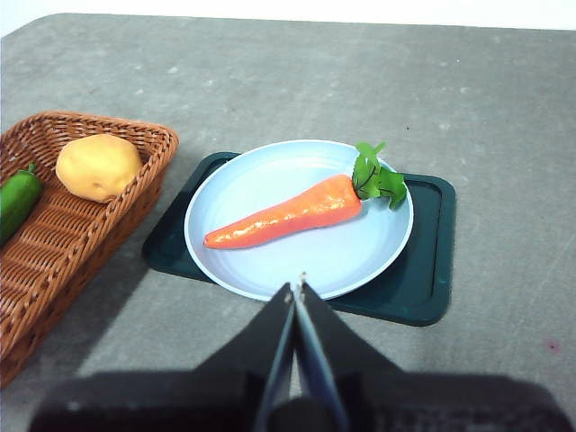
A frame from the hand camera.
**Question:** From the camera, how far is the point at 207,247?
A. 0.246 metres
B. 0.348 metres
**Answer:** B

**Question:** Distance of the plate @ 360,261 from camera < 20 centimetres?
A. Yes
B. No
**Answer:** B

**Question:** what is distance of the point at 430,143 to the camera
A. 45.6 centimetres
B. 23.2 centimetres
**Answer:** A

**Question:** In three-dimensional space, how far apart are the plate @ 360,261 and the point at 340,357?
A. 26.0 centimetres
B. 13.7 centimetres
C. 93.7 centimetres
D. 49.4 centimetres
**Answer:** A

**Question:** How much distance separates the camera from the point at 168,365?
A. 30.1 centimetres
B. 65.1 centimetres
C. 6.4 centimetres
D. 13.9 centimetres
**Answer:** A

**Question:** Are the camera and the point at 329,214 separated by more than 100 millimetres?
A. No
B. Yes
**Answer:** B

